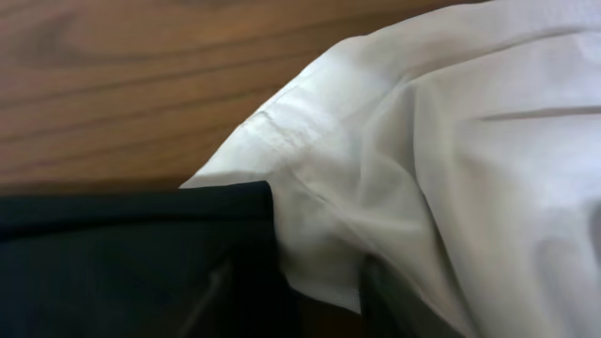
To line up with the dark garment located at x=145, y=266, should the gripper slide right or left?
left

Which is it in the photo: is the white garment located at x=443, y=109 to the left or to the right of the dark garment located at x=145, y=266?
right

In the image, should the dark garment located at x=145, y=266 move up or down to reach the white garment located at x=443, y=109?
up

